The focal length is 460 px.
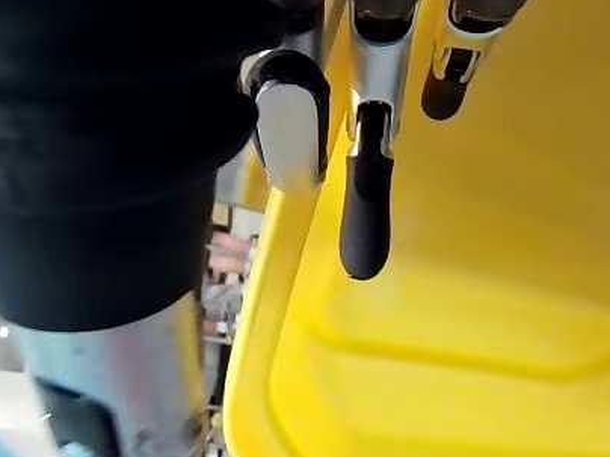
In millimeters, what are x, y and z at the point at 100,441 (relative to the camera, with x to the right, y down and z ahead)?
(-28, 30, 65)

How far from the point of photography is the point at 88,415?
0.06 m

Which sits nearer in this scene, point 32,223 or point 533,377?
point 32,223

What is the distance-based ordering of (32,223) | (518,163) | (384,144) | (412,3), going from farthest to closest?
1. (518,163)
2. (384,144)
3. (412,3)
4. (32,223)

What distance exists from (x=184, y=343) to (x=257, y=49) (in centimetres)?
3.9

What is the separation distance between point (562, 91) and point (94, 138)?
174mm

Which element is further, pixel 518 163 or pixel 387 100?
pixel 518 163

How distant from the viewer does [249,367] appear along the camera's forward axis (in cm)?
16.6

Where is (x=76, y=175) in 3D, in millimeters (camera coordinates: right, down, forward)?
(-24, -5, 48)

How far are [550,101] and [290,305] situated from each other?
4.92 inches

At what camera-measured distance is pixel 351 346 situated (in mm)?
192

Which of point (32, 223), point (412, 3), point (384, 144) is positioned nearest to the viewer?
point (32, 223)

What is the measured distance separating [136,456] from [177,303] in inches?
1.00

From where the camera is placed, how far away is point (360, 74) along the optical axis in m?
0.12

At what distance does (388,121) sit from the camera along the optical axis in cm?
12.4

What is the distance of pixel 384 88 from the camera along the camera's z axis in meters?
0.12

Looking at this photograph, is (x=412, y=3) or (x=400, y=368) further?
(x=400, y=368)

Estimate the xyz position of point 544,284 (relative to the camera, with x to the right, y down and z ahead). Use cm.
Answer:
(10.4, 2.4, 19.6)

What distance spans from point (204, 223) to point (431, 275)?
0.477 ft

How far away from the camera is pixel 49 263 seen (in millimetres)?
52

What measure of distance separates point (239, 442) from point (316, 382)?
0.04 metres

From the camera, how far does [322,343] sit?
18.9 centimetres

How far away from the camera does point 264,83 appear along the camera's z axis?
0.09 meters
